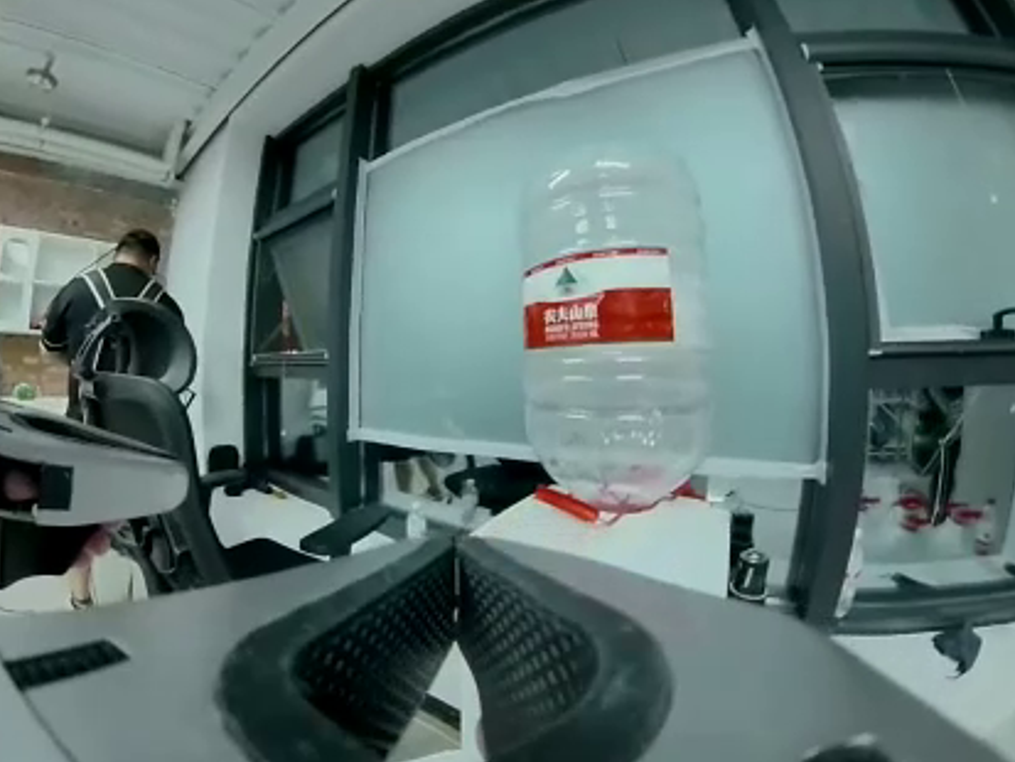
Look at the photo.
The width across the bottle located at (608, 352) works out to 20.5 cm.
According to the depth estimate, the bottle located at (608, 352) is 35.9 cm from the camera.
